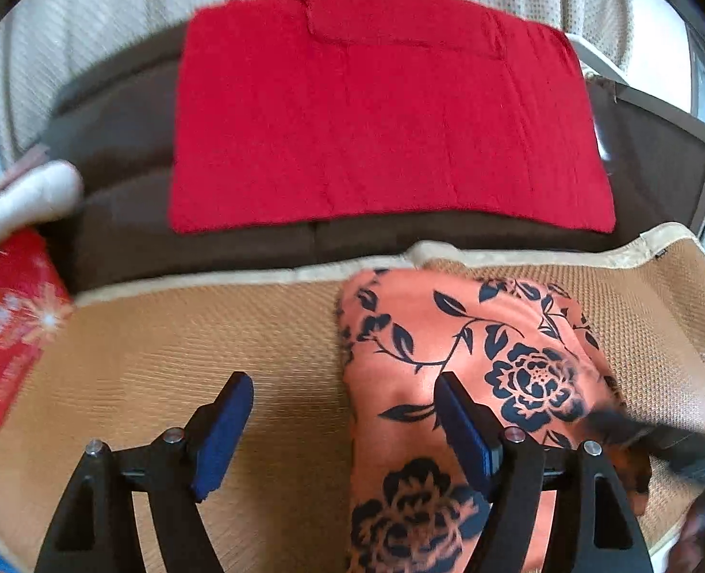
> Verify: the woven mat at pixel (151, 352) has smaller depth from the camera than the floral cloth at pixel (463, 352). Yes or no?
No
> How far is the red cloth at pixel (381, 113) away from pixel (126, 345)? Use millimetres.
523
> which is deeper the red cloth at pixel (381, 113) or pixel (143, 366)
red cloth at pixel (381, 113)
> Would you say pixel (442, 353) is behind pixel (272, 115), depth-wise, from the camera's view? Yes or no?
No
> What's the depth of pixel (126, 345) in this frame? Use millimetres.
291
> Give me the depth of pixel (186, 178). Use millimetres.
432
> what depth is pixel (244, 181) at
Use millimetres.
438
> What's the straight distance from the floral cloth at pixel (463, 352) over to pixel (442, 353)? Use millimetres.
16
